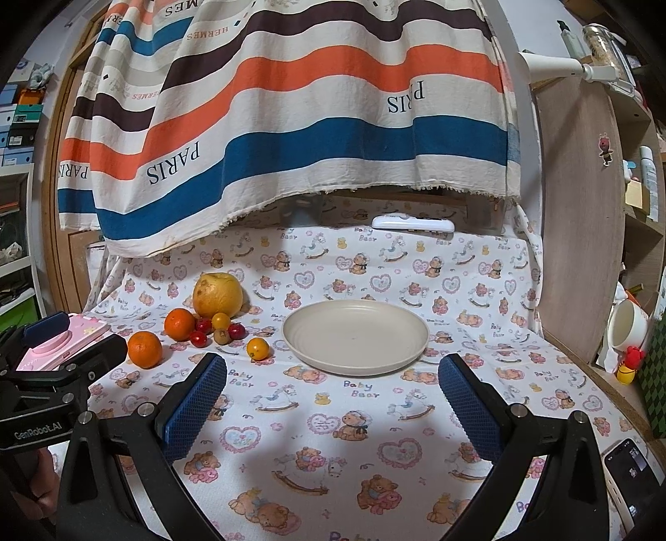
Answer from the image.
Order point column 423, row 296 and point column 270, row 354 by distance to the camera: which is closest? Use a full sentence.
From the camera's viewpoint, the closer of point column 423, row 296 and point column 270, row 354 is point column 270, row 354.
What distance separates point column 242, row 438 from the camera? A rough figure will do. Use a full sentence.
Seen from the camera, point column 242, row 438 lies at a depth of 18 centimetres.
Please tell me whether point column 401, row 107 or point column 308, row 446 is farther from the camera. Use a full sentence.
Seen from the camera, of point column 401, row 107 and point column 308, row 446 the further one is point column 401, row 107.
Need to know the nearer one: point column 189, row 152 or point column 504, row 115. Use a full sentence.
Comparing how far point column 189, row 152 and point column 504, row 115 are from the camera, the nearer is point column 504, row 115.
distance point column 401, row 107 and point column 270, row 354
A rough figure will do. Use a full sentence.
The distance of point column 401, row 107 from point column 270, row 354 is about 47 centimetres.
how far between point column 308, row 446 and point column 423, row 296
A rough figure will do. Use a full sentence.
A straight line from point column 308, row 446 to point column 423, row 296 would be 33 centimetres long.
